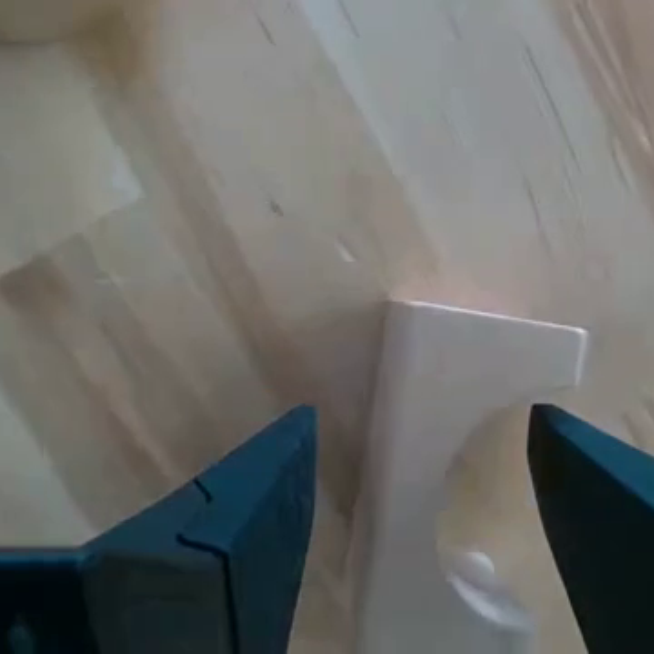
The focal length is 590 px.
Exercise: find the lateral displacement from the fingertips to the plain wood block at [482, 366]. [cm] No need to be exact. Use a full sentence.
The off-center distance of the plain wood block at [482, 366] from the gripper centerline is 1 centimetre right.

